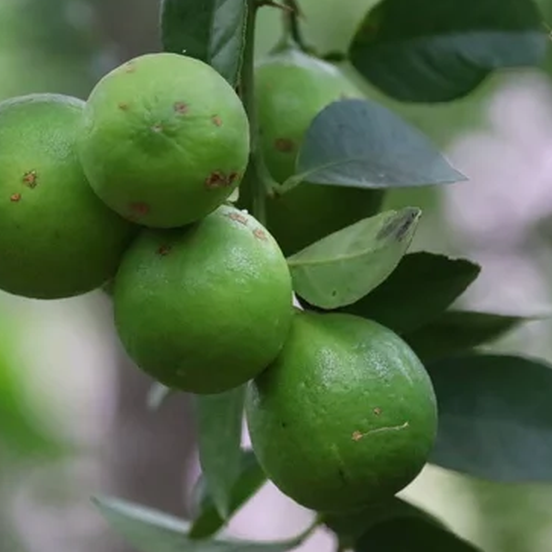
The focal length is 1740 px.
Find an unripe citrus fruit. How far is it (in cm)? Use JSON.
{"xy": [283, 140], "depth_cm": 44.0}
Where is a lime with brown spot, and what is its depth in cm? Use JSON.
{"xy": [31, 201], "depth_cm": 38.2}
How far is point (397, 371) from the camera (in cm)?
39.0
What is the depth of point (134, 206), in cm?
37.0
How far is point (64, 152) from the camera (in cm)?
39.0
